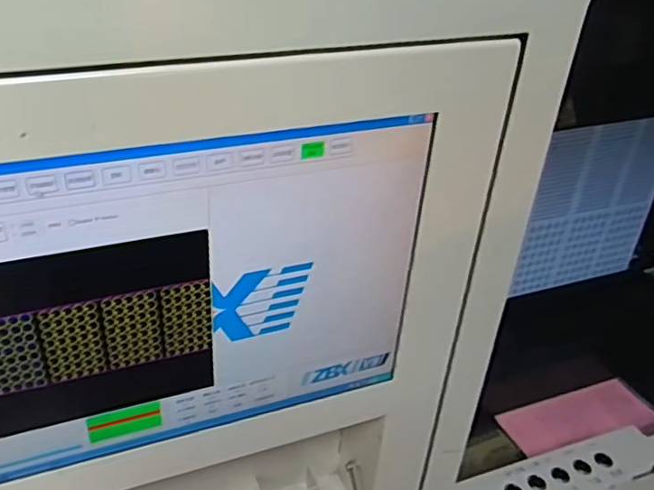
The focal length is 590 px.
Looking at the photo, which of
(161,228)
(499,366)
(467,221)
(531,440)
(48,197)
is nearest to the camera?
(48,197)

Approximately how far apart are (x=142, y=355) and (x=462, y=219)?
27.4cm

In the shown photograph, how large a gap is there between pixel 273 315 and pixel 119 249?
11.87 inches

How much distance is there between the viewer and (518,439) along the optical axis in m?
1.115

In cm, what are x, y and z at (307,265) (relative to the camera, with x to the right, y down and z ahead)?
(-1.7, 1.5, 44.5)

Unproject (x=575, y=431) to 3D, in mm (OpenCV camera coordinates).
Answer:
(432, 330, 1116)

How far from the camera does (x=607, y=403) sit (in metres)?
1.177

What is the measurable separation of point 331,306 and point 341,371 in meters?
0.073

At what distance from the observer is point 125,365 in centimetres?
41.9

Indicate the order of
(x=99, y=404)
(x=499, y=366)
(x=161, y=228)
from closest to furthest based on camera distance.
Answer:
(x=161, y=228) < (x=99, y=404) < (x=499, y=366)

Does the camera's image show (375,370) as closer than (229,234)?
No

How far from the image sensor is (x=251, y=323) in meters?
0.451

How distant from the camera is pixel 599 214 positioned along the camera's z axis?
1.158 metres

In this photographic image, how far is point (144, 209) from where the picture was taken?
36.6 centimetres

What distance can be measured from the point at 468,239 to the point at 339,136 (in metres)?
0.164

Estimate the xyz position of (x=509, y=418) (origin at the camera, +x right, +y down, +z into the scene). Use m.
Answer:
(0.324, 0.316, 1.135)

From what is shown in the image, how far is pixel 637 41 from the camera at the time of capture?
130.4cm

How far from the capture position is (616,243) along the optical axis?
122.2cm

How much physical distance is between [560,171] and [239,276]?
837mm

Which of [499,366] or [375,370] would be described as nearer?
[375,370]

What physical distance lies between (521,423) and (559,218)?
0.382 meters

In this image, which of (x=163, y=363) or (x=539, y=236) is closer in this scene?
(x=163, y=363)

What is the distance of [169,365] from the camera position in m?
0.445
